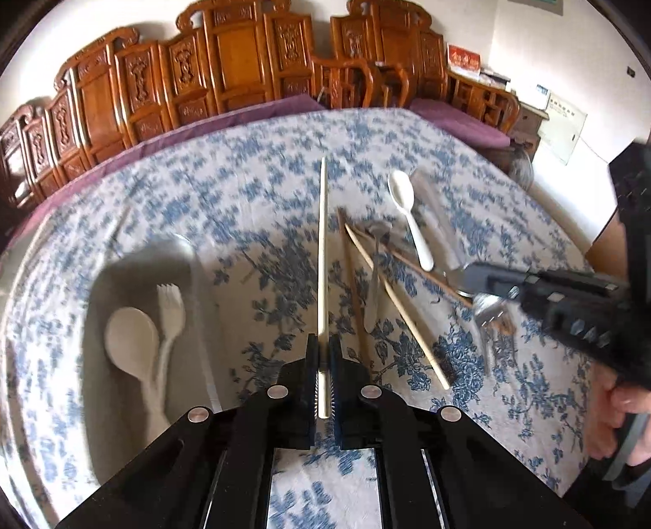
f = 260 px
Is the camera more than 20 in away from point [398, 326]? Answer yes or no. no
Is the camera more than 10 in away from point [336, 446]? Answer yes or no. no
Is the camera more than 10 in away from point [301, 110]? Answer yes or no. yes
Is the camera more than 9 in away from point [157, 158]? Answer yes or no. yes
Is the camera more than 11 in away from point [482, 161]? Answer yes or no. yes
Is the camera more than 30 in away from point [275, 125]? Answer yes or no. no
